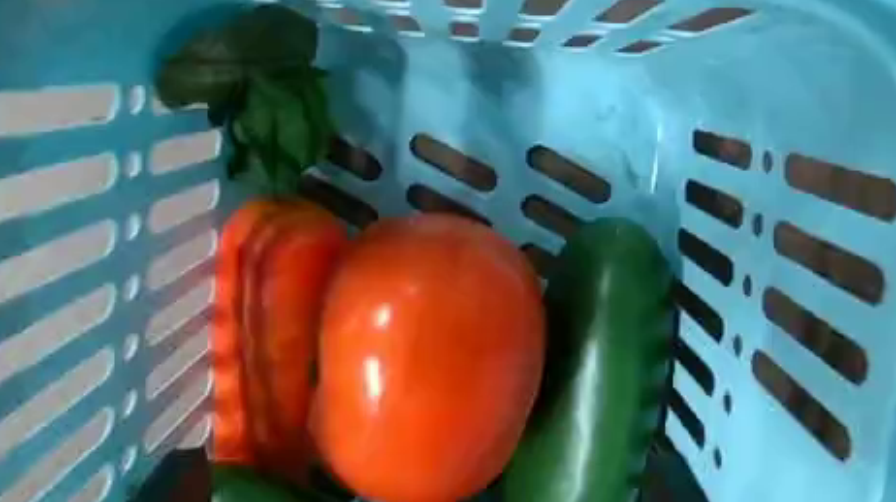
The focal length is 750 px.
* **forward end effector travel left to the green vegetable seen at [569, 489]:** 8.1 centimetres
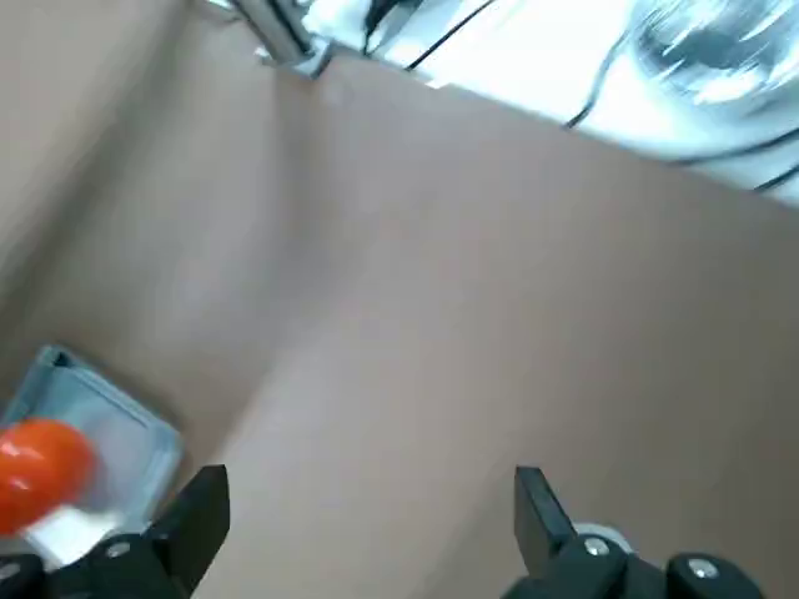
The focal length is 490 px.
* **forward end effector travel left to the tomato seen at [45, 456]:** 20.1 centimetres
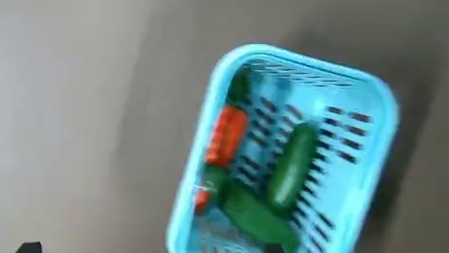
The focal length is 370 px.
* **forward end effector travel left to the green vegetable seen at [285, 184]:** 35.3 centimetres
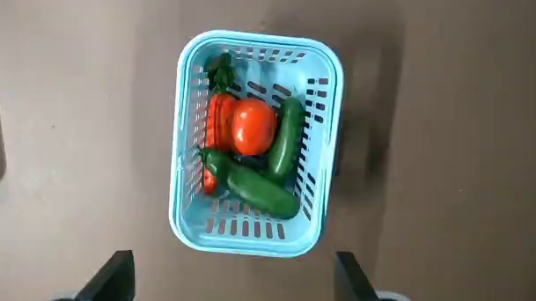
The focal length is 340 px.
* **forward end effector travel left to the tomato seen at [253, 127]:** 34.5 centimetres
